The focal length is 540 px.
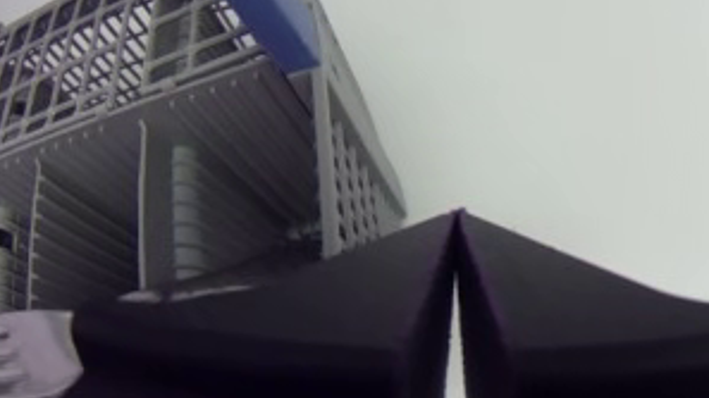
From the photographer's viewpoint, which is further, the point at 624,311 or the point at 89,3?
the point at 89,3

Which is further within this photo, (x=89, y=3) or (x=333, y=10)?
(x=333, y=10)

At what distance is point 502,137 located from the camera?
248 millimetres

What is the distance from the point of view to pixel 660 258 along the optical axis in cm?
20.4

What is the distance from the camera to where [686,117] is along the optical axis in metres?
0.221

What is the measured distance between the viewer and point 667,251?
204 mm

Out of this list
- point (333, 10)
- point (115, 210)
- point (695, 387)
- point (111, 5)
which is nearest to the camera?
point (695, 387)

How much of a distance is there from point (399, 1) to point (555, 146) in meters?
0.129

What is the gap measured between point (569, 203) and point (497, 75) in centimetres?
7.8

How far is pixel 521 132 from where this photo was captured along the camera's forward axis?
0.806 ft

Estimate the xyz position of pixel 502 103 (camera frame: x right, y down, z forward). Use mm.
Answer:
(72, -46, 254)

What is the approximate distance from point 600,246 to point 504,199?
4.8 cm

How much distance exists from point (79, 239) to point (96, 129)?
0.188 feet

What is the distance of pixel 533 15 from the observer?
26.8cm

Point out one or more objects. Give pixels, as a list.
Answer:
- basket [130,158]

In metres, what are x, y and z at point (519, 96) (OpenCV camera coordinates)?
(0.080, -0.049, 0.253)

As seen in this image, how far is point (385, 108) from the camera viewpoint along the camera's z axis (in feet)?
0.896

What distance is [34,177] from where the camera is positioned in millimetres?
194
